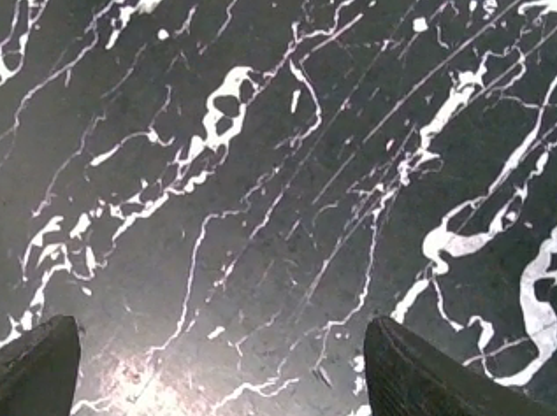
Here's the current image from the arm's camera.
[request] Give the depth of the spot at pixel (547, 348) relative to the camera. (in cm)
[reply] Looking through the camera, the spot at pixel (547, 348) is about 26.1 centimeters away.
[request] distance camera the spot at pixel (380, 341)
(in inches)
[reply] The z-distance from the camera to the spot at pixel (380, 341) is 5.3 inches.
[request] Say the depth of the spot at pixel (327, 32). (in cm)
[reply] The spot at pixel (327, 32) is at a depth of 33.2 centimeters.
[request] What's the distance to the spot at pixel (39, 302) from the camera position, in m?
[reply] In camera coordinates, the spot at pixel (39, 302) has a depth of 0.354 meters.
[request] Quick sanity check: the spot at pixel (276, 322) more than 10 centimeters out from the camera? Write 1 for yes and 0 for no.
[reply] 1
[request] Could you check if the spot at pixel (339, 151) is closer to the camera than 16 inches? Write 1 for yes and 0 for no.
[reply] 1
